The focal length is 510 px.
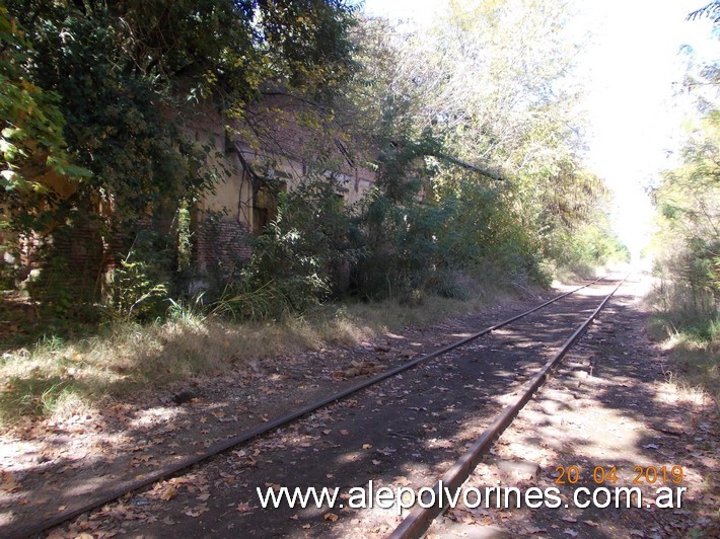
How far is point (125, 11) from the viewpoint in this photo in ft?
27.9

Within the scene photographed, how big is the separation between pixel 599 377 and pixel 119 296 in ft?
26.0

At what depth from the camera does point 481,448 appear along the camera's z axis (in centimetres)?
485

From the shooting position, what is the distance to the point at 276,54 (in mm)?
10641

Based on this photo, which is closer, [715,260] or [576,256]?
[715,260]

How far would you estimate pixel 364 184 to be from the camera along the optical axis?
17.5 meters

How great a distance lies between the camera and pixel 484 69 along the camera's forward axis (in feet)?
69.3

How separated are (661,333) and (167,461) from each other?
1079 centimetres

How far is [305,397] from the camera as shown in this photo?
268 inches

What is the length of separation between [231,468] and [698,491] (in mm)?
4035

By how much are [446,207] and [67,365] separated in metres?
11.6

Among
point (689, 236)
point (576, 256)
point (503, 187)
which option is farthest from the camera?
point (576, 256)

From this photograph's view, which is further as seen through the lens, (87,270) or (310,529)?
(87,270)

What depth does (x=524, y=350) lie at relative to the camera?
400 inches

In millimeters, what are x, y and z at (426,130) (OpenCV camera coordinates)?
(1955, -4103, 14953)

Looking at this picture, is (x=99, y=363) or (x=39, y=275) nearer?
(x=99, y=363)

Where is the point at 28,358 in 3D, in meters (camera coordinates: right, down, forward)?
(-4.29, 1.15, 6.58)

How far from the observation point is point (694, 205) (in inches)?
478

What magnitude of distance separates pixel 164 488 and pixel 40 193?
4.91 m

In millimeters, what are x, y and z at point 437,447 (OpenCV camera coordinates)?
(782, 1794, 5121)

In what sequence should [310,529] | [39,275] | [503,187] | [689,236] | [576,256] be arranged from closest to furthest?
[310,529] → [39,275] → [689,236] → [503,187] → [576,256]

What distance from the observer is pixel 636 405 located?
6.69m

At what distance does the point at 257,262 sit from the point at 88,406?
16.6ft
